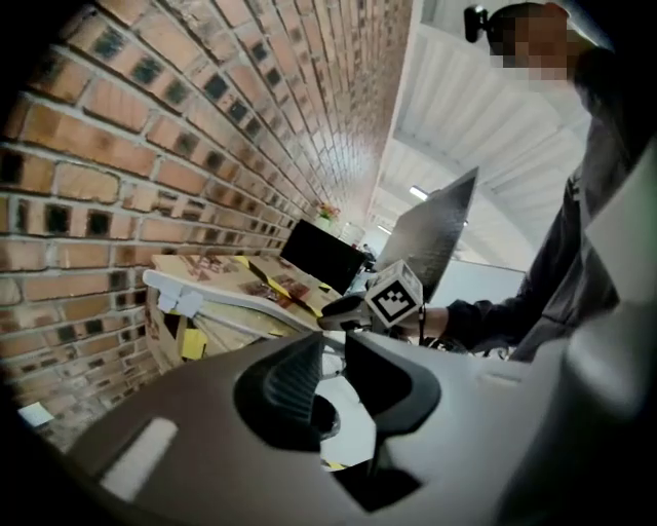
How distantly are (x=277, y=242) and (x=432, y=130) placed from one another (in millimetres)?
2425

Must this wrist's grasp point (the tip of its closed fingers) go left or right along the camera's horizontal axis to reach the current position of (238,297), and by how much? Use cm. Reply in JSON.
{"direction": "left", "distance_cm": 19.4}

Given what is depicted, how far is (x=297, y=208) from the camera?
73.4 cm

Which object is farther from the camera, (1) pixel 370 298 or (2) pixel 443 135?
(2) pixel 443 135

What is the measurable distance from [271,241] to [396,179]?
3337 mm

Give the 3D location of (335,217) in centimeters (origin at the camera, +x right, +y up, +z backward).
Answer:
(3.0, 28.1, -101.6)

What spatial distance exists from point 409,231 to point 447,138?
1.630 metres

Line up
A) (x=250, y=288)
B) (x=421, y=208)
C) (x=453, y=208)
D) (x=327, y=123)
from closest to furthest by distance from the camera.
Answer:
1. (x=250, y=288)
2. (x=327, y=123)
3. (x=453, y=208)
4. (x=421, y=208)

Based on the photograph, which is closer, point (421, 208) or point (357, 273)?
point (357, 273)

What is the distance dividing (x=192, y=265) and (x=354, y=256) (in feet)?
2.128

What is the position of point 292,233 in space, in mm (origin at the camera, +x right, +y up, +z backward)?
(-210, 138, -821)

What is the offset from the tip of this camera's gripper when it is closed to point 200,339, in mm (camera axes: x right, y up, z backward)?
(-209, -71, -72)

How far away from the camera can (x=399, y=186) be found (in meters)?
3.181

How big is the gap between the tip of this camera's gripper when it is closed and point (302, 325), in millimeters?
253

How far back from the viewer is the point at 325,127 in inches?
20.80

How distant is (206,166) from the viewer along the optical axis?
0.252 meters

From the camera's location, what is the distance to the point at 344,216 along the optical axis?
6.057 ft

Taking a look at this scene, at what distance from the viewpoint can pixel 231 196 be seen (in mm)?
363

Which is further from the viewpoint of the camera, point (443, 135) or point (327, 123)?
point (443, 135)

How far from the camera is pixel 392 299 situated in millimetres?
213

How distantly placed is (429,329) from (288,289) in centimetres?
42.5

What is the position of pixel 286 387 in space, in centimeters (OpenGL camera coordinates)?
(-2.2, -6.4, -6.2)

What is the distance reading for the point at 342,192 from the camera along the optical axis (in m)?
1.247

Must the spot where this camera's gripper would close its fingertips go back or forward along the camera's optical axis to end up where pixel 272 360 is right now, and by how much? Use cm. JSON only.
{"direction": "back", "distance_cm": 5.1}

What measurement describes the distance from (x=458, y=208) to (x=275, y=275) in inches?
35.46

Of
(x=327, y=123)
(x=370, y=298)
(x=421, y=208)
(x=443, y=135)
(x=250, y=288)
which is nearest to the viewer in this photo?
(x=370, y=298)

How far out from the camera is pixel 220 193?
324 millimetres
